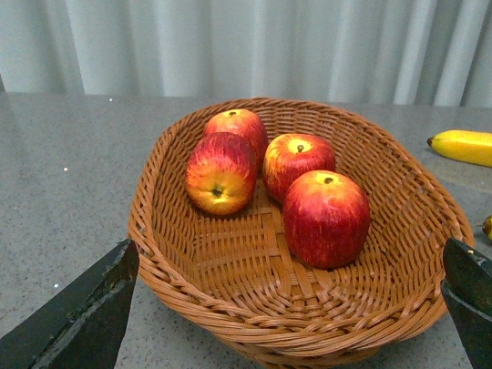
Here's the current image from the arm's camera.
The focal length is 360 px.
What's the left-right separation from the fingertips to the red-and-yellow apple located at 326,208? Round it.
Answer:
right 4 centimeters
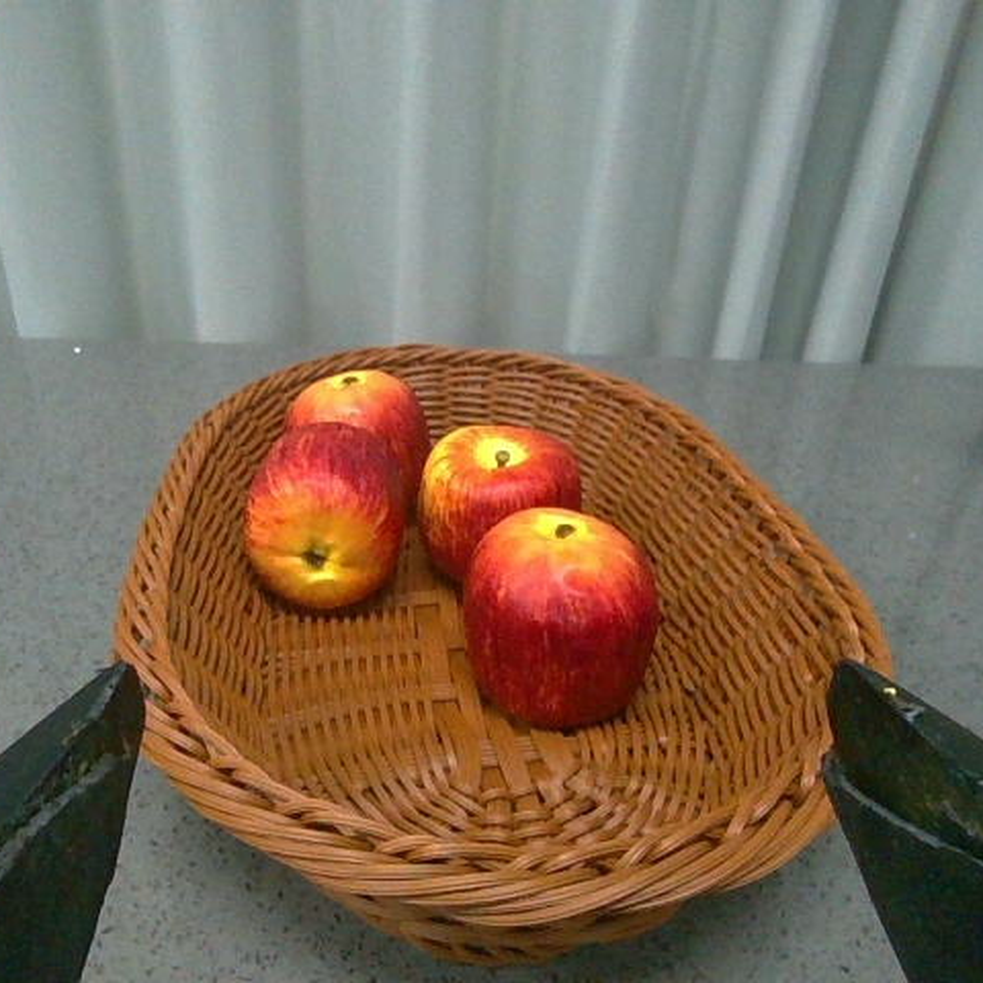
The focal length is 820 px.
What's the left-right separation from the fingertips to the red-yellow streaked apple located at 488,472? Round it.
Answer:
right 3 centimeters
